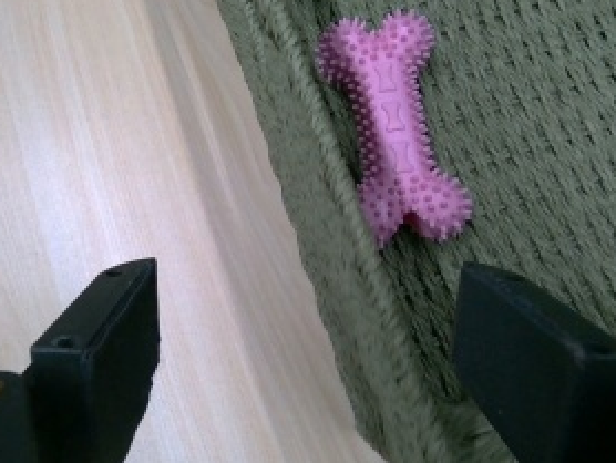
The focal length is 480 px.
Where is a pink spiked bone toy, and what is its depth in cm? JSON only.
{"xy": [371, 63], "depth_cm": 23.0}
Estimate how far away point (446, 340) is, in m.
0.230
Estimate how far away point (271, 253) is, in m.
0.248
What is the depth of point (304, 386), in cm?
23.5
